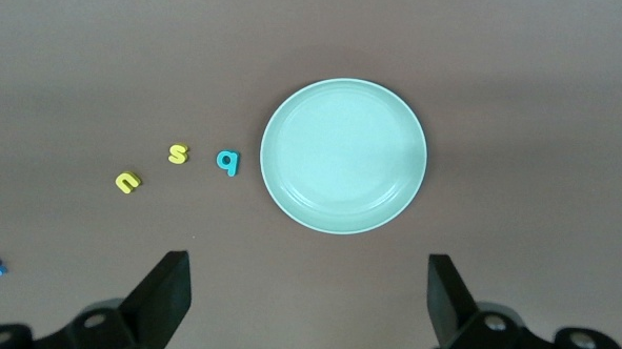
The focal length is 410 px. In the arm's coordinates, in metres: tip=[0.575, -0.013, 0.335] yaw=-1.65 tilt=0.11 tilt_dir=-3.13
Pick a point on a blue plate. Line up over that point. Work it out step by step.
Blue plate: at (342, 155)
Spot straight below the gripper: (324, 102)
Offset right in the image ~ 0.021 m
Offset up in the image ~ -0.068 m
Image right, in the arm's axes = (cos(yaw), sin(yaw)) = (cos(-1.65), sin(-1.65)) = (-0.079, -0.997)
Image up, in the arm's axes = (-sin(yaw), cos(yaw)) = (0.997, -0.079)
Move = offset right * image right + offset up * image up = 0.021 * (-0.079, -0.997) + (-0.068) * (0.997, -0.079) = (-0.069, -0.016) m
Target = tip + move = (0.575, -0.013) + (-0.069, -0.016) = (0.506, -0.029) m
Distance to move = sqrt((-0.069)**2 + (-0.016)**2) = 0.071 m
Lined up before moving (within 0.02 m)? 0.071 >= 0.02, so no
